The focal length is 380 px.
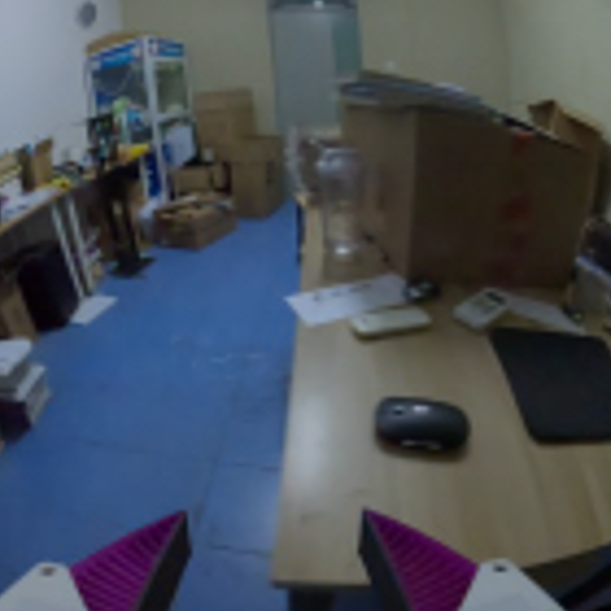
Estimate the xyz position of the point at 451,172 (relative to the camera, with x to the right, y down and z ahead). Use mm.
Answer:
(236, -221, 558)

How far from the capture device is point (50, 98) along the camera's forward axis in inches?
86.20

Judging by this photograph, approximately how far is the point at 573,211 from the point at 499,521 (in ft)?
2.042

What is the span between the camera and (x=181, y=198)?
122.63 inches

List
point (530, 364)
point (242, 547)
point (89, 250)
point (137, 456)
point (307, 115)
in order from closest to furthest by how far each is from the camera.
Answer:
1. point (530, 364)
2. point (242, 547)
3. point (137, 456)
4. point (89, 250)
5. point (307, 115)

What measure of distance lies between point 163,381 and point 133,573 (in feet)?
5.122

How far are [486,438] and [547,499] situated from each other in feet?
0.335

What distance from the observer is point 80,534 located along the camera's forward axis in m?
0.884

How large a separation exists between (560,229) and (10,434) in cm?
199.5

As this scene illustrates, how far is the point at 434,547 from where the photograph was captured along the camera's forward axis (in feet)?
0.360

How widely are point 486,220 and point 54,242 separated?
2175 mm

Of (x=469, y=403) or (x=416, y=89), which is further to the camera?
(x=416, y=89)

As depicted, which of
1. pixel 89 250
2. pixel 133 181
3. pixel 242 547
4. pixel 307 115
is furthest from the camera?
pixel 307 115

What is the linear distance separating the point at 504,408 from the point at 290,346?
1373 mm

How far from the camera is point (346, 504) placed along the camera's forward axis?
304 mm

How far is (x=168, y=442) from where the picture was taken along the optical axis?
4.080ft

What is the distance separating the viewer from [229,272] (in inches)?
95.25

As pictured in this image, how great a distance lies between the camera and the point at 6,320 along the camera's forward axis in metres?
1.546

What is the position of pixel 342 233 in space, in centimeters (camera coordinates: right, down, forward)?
(7.1, -13.8, 71.4)

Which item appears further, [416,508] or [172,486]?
[172,486]

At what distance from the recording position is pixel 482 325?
0.533 m

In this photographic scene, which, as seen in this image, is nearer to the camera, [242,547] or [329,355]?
[329,355]

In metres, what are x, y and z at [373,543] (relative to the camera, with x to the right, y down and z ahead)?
(0.028, 0.089, 0.124)
